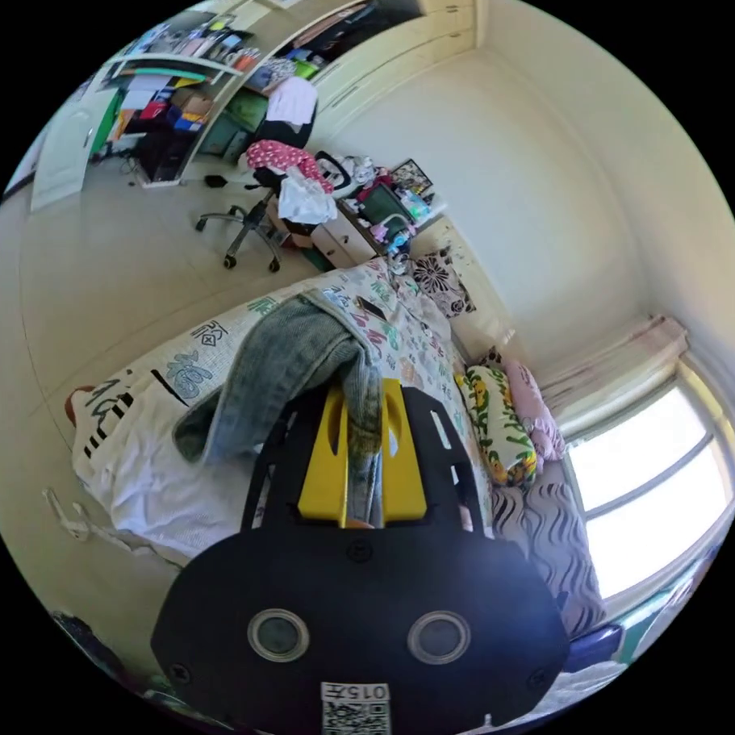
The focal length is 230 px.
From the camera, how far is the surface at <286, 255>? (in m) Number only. 1.59
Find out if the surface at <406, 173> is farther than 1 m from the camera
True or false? true
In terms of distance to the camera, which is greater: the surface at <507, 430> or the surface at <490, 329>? surface at <490, 329>
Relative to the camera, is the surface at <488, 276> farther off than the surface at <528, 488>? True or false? true
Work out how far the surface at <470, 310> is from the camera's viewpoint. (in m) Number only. 2.03
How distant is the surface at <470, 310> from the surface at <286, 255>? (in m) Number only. 1.73
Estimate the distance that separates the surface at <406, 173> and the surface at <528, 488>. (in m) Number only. 3.01
